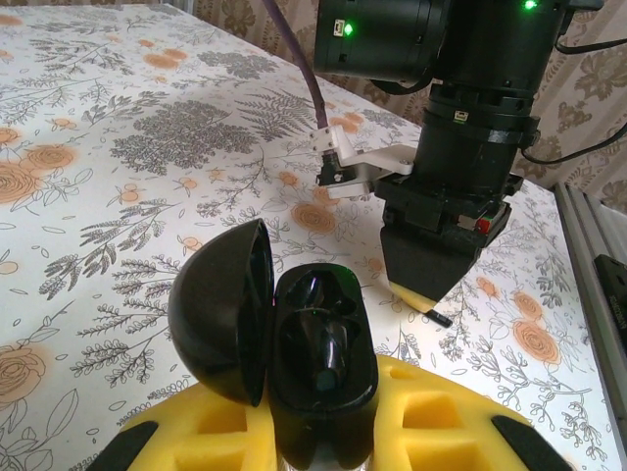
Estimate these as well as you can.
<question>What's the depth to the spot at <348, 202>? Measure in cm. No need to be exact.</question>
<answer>36</answer>
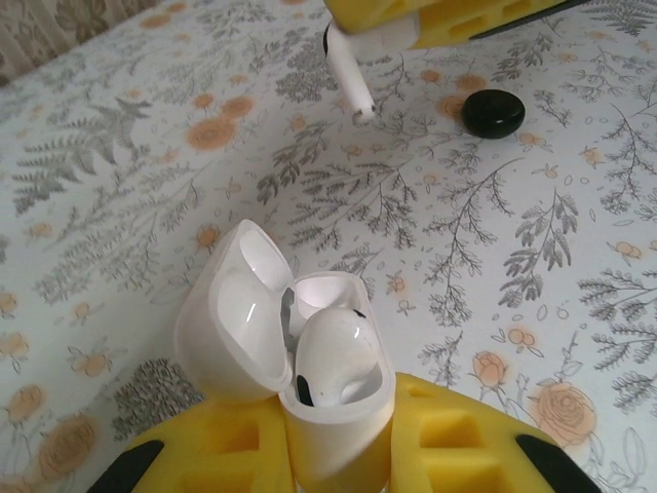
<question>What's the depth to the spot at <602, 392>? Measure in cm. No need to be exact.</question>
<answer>20</answer>
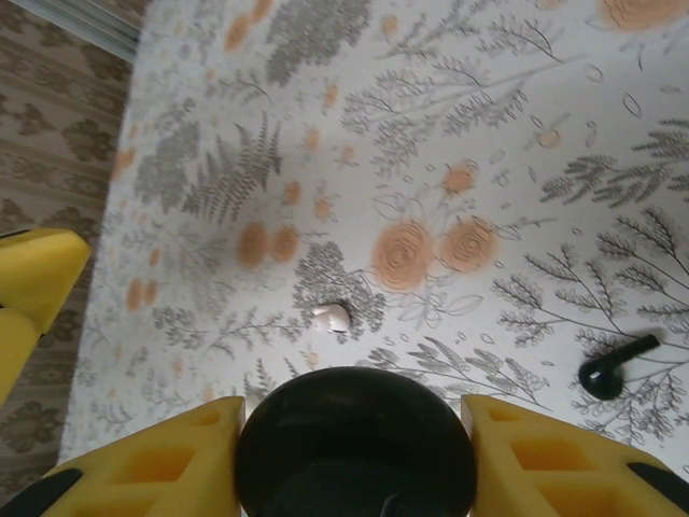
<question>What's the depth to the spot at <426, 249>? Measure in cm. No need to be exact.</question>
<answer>24</answer>
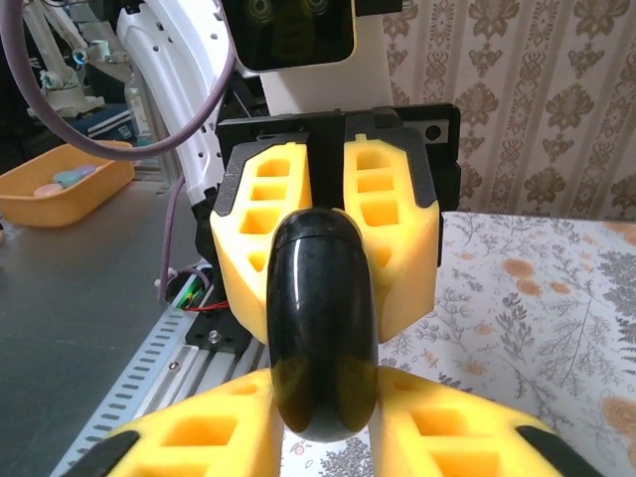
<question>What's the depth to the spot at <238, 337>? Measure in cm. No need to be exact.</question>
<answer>43</answer>
